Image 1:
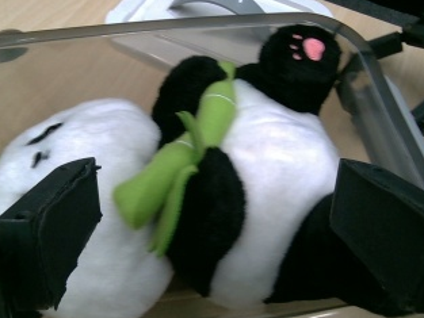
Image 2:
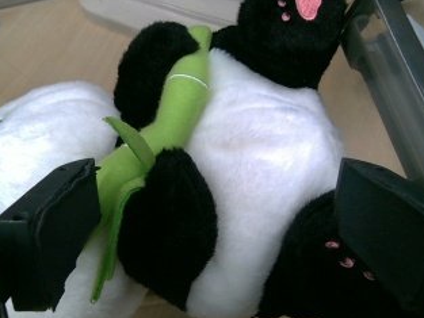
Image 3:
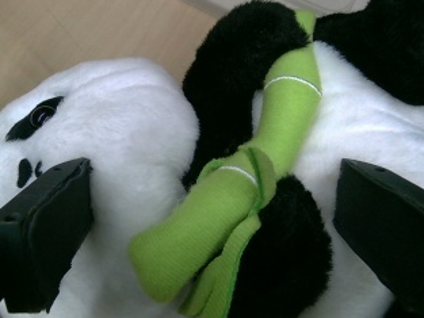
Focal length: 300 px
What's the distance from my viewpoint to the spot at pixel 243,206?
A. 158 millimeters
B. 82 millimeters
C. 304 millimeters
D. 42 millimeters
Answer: B. 82 millimeters
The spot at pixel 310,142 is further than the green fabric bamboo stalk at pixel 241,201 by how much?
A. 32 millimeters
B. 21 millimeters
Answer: B. 21 millimeters
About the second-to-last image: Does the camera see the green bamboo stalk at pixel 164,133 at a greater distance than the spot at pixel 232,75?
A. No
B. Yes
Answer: A. No
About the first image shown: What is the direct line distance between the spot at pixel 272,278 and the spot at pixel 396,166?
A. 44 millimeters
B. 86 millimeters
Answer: B. 86 millimeters
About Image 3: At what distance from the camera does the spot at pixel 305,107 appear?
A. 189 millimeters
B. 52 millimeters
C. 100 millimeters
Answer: C. 100 millimeters
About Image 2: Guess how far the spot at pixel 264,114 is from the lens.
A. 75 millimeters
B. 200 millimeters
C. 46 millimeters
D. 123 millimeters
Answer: D. 123 millimeters
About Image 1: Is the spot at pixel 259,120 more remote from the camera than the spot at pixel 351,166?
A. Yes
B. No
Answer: A. Yes
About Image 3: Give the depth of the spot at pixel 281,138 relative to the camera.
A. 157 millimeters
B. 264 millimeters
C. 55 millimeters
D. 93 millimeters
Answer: D. 93 millimeters
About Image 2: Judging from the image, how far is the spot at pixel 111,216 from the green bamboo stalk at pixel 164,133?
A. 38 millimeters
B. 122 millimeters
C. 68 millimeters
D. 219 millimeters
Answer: A. 38 millimeters
